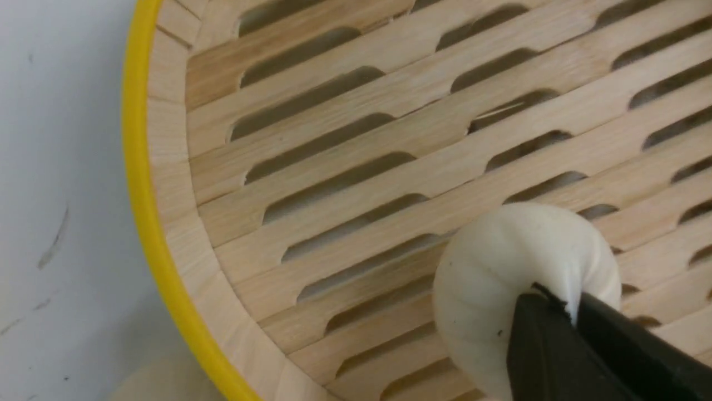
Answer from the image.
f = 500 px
Which is the more faraway one, the bun at [500, 267] or point [390, 55]? (Use "not visible" if it's out of view.)
The more distant is point [390, 55].
